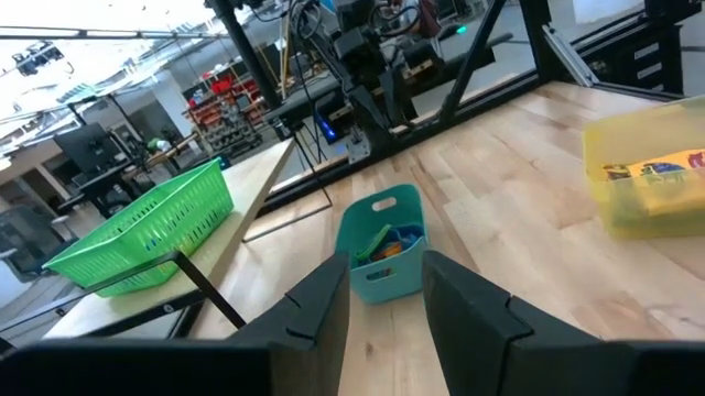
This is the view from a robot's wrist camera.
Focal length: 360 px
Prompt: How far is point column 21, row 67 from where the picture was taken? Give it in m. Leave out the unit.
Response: 3.90

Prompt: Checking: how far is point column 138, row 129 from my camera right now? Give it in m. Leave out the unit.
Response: 4.43

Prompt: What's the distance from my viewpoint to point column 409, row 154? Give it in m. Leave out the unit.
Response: 0.72

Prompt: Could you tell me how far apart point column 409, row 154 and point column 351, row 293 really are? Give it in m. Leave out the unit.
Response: 0.38

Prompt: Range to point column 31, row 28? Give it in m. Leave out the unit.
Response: 3.73

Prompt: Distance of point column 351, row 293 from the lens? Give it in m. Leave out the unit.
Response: 0.42

